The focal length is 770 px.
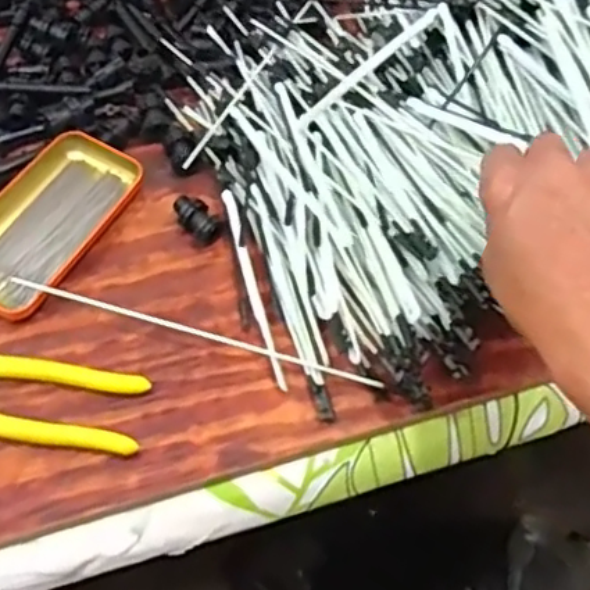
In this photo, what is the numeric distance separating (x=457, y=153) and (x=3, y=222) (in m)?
0.32

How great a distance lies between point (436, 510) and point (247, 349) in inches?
25.21

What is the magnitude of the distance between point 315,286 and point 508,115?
190mm

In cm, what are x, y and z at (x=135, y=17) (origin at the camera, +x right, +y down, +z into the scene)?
(-13.5, -23.5, 61.9)

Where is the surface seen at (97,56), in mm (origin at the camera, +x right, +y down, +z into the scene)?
(-163, -196, 603)

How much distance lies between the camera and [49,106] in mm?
569

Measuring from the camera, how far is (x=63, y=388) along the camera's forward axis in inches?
19.19

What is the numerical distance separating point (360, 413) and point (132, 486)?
0.14 m

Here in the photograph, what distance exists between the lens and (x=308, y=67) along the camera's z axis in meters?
0.57

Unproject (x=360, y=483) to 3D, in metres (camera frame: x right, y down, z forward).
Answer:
(0.037, 0.109, 0.500)

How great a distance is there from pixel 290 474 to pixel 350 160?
0.678ft

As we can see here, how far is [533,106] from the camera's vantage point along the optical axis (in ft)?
1.76

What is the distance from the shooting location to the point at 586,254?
0.37m

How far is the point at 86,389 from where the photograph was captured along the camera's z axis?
19.02 inches

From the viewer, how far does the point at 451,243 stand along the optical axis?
49.6 cm

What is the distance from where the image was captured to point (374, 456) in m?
0.50

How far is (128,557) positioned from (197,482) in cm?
5.9

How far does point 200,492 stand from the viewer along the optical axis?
1.559ft
